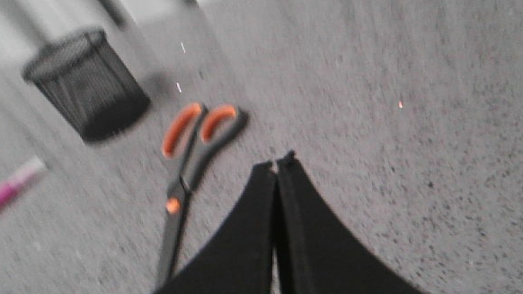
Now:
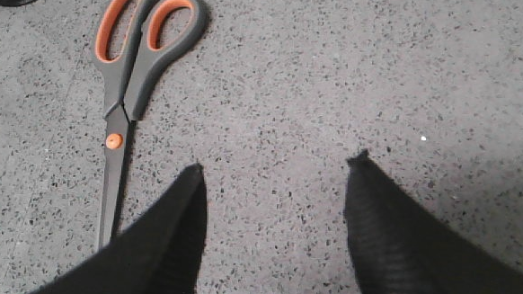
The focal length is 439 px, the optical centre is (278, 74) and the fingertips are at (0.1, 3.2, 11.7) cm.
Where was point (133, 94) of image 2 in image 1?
[189, 170]
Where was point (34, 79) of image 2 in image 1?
[112, 182]
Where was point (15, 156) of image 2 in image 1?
[91, 235]
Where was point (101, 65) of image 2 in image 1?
[165, 161]
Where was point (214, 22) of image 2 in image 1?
[251, 118]
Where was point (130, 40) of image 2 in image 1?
[188, 138]
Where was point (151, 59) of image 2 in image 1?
[203, 147]
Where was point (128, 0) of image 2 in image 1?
[187, 118]
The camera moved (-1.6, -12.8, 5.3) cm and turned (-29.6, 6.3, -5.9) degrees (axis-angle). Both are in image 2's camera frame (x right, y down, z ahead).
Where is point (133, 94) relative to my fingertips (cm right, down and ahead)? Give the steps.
Match in image 1: (189, 170)
Lens distortion: small
Corrected for the turn = (189, 170) rotated by (29.6, -6.3, 5.9) degrees = (135, -76)
Disparity in y = -76 - 94 = -170 px
Pixels from centre = -76 - 74 = -150 px
Depth = (focal length · move down - pixels from centre · move ahead) / disparity = (439 · (-12.8) - (-150) · 5.3) / (-170) = (-5619.2 - (-795)) / (-170) = -4824.2 / (-170) = 28.4 cm
Right of the camera = (x - centre x) · depth / focal length = (133 - 278) · 28.4 / 439 = -9.4 cm
Down from the camera = (y - centre y) · depth / focal length = (94 - 74) · 28.4 / 439 = 1.3 cm
Offset = (right, down, depth) - fingertips = (-9.4, 1.3, 28.4) - (0.1, 3.2, 11.7) = (-9.5, -1.9, 16.7) cm
Between the fingers? no
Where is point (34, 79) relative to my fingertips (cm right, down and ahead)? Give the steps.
Match in image 1: (112, 182)
Lens distortion: small
Corrected for the turn = (112, 182) rotated by (29.6, -6.3, 5.9) degrees = (51, -72)
Disparity in y = -72 - 79 = -151 px
Pixels from centre = -72 - 74 = -146 px
Depth = (focal length · move down - pixels from centre · move ahead) / disparity = (439 · (-12.8) - (-146) · 5.3) / (-151) = (-5619.2 - (-773.8)) / (-151) = -4845.4 / (-151) = 32.1 cm
Right of the camera ≈ -17.6 cm
Down from the camera ≈ 0.4 cm
Offset = (right, down, depth) - fingertips = (-17.6, 0.4, 32.1) - (0.1, 3.2, 11.7) = (-17.7, -2.8, 20.4) cm
Between the fingers? no
